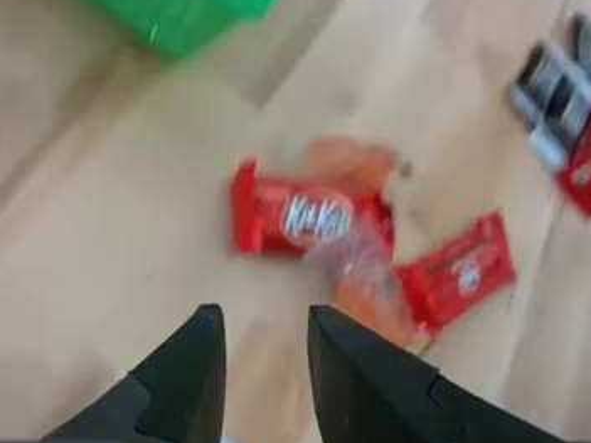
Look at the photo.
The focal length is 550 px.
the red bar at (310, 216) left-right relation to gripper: right
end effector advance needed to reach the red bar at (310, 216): 117 mm
